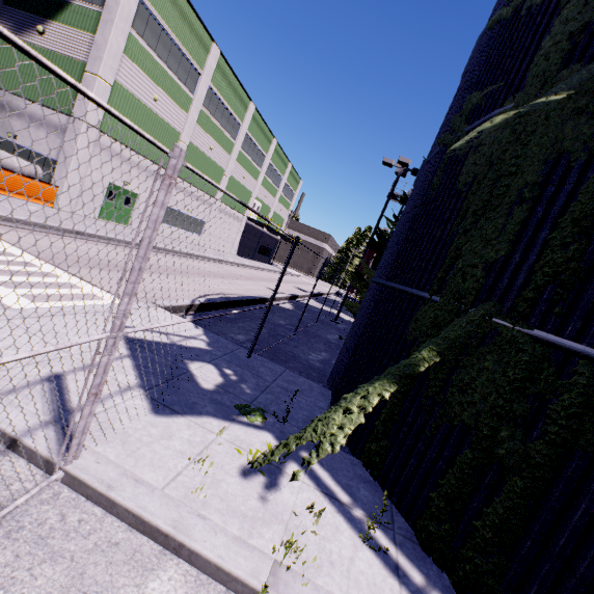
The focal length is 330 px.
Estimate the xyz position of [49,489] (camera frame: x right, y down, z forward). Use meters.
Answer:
(-2.18, 1.70, 2.90)

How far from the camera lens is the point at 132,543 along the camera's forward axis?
2723 millimetres

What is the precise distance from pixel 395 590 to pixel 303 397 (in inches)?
151

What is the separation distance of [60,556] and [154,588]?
2.41 ft

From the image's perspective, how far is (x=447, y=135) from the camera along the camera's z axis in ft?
22.7

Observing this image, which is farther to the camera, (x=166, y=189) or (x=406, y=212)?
(x=406, y=212)

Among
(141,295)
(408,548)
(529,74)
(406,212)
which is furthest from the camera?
(141,295)

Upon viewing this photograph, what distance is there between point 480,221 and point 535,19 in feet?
11.8

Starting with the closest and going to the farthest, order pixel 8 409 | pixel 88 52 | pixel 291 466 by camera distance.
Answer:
pixel 8 409
pixel 291 466
pixel 88 52

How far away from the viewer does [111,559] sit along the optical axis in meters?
2.55

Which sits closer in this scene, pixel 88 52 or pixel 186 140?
pixel 88 52

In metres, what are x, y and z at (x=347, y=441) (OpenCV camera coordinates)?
(0.90, 2.61, 5.88)

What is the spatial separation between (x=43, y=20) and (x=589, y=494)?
29236 millimetres

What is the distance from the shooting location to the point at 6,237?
10.3 metres

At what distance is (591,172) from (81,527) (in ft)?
19.8

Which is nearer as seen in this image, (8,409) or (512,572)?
(512,572)

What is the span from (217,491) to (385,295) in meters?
4.72

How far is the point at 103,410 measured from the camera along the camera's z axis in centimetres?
396

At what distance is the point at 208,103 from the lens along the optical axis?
2785 centimetres

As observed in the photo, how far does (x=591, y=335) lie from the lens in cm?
317

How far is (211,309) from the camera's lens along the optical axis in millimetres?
11909

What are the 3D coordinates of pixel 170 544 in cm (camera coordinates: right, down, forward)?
(-107, 211, 277)

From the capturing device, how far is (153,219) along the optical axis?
2.76 m
